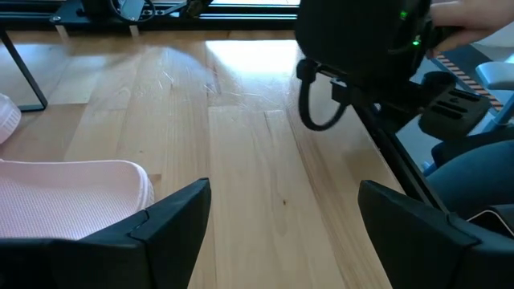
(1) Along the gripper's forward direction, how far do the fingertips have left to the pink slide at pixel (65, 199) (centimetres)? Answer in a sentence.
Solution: The remaining forward travel before the fingers are even with the pink slide at pixel (65, 199) is 9.9 centimetres.
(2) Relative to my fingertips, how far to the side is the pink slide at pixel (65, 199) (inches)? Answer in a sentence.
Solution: To be in line with the pink slide at pixel (65, 199), the fingertips should slide 7.1 inches left.
